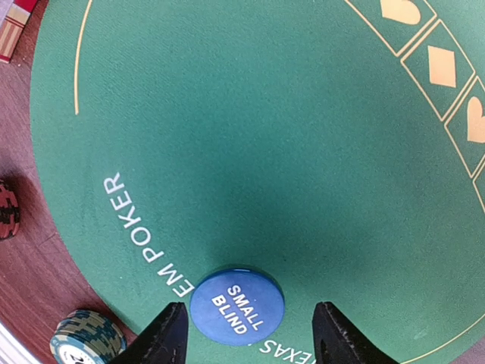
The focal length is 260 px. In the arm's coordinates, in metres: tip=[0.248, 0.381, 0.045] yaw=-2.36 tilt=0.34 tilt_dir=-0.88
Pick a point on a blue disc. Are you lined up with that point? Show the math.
Blue disc: pixel (238, 303)
Where the gripper would land: (248, 287)
Offset right in the image ≈ -0.006 m
Offset up in the image ≈ -0.010 m
Image right, in the arm's axes = (cos(yaw), sin(yaw)) = (cos(-2.36), sin(-2.36)) = (-0.710, -0.704)
Image up, in the arm's axes = (-sin(yaw), cos(yaw)) = (0.704, -0.710)
Move = offset right × image right + offset up × image up = -0.006 × (-0.710, -0.704) + (-0.010) × (0.704, -0.710) = (-0.003, 0.011) m
New position = tip + move = (0.248, 0.381) + (-0.003, 0.011) = (0.245, 0.392) m
Length of the move = √((-0.003)² + 0.011²) = 0.011 m
Lined up (within 0.02 m)? 0.011 < 0.02, so yes
